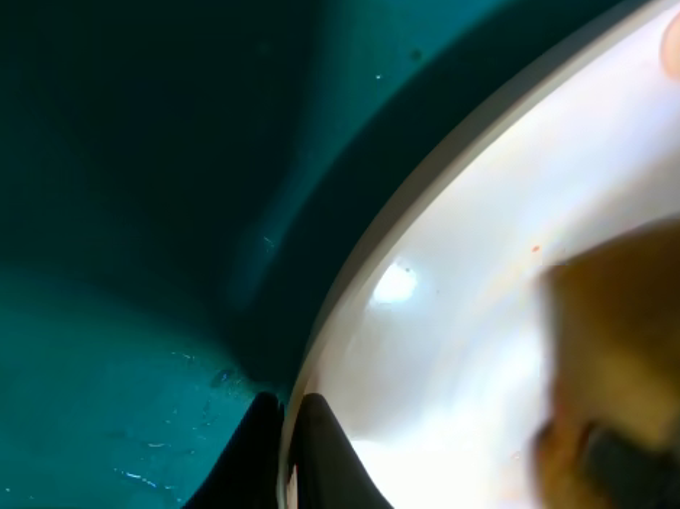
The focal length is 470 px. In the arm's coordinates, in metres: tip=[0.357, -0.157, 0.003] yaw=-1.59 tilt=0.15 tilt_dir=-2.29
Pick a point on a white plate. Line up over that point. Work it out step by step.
White plate: pixel (461, 335)
Spot straight below the gripper: (281, 385)
Error right in the picture ≈ 0.039 m
Error up in the picture ≈ 0.011 m
Picture right, in the arm's axes = (cos(yaw), sin(yaw)) = (cos(-1.59), sin(-1.59)) = (-0.019, -1.000)
Picture up, in the arm's axes = (-sin(yaw), cos(yaw)) = (1.000, -0.019)
Move = error right * picture right + error up * picture up = 0.039 * (-0.019, -1.000) + 0.011 * (1.000, -0.019) = (0.010, -0.039) m
Goal = tip + move = (0.357, -0.157) + (0.010, -0.039) = (0.367, -0.196) m
Distance to move = sqrt(0.010^2 + (-0.039)^2) = 0.040 m
Already lined up (within 0.02 m)? 0.040 >= 0.02, so no
